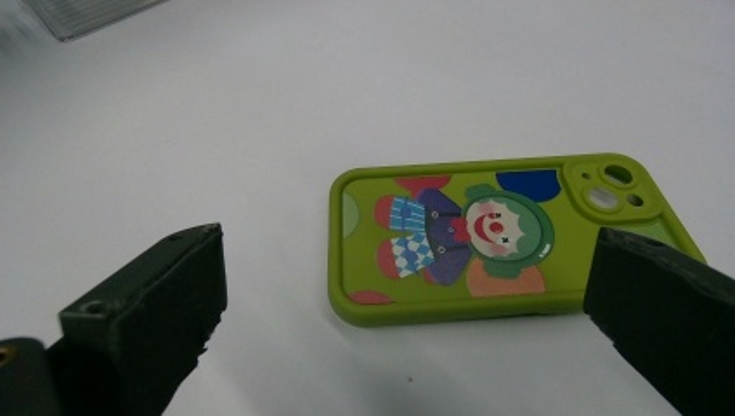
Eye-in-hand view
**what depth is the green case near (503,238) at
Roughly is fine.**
16 cm

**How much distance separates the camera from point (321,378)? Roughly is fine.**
14 cm

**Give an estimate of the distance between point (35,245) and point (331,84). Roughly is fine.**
18 cm

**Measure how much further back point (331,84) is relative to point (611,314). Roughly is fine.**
16 cm

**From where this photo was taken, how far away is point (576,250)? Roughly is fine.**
16 cm

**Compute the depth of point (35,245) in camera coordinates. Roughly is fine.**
18 cm

